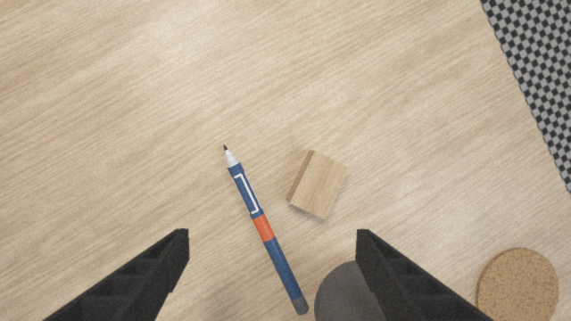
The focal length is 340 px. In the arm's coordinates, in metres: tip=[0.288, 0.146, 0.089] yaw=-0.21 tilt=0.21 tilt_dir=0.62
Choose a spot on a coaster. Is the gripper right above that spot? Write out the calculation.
Coaster: at (517, 286)
Where the gripper would land: (254, 203)
Gap right in the image: about 0.243 m
Gap up in the image: about -0.083 m
Image right, in the arm's axes = (cos(yaw), sin(yaw)) = (cos(-0.21), sin(-0.21)) = (0.978, -0.208)
Image up, in the arm's axes = (-sin(yaw), cos(yaw)) = (0.208, 0.978)
Move = gap right * image right + gap up * image up = 0.243 * (0.978, -0.208) + (-0.083) * (0.208, 0.978) = (0.220, -0.132) m
Goal = tip + move = (0.288, 0.146) + (0.220, -0.132) = (0.508, 0.014) m
Distance to move = sqrt(0.220^2 + (-0.132)^2) = 0.257 m
Lined up (within 0.02 m)? 0.257 >= 0.02, so no
